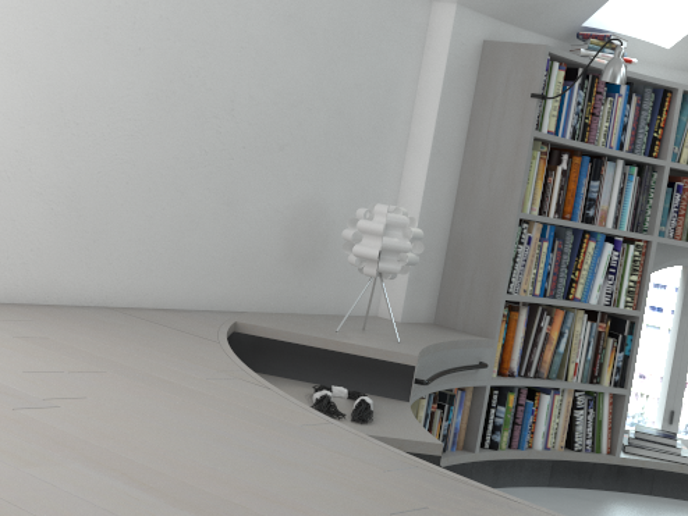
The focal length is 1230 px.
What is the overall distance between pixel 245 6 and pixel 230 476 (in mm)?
2669

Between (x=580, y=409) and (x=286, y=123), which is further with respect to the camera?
(x=580, y=409)

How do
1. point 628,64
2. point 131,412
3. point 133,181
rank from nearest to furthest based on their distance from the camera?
point 131,412, point 133,181, point 628,64

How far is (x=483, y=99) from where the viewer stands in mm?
5763

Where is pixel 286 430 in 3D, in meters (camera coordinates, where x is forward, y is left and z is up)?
(2.91, 0.13, -0.40)

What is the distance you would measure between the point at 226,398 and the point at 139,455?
73cm

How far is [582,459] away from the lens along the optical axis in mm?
6159

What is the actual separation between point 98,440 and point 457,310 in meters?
3.45

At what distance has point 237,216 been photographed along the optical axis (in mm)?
4862

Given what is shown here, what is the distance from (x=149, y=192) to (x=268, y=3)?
91 centimetres

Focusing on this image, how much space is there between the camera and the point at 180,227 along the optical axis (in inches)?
182

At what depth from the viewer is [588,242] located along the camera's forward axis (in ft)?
19.8

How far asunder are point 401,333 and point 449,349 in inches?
8.6

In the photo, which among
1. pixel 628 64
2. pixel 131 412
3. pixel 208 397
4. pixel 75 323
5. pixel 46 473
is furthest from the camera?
pixel 628 64

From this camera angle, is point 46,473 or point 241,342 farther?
point 241,342

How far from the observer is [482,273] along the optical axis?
5.71 m

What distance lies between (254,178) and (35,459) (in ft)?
8.95

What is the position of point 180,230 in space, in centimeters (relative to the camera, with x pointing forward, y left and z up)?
(463, 61, 11)

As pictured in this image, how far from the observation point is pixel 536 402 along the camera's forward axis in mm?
6024

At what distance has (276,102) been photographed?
16.1 feet

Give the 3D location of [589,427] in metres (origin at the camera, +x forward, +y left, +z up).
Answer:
(6.19, -1.21, -0.83)

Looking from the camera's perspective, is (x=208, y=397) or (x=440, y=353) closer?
(x=208, y=397)

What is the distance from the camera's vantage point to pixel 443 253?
583 centimetres
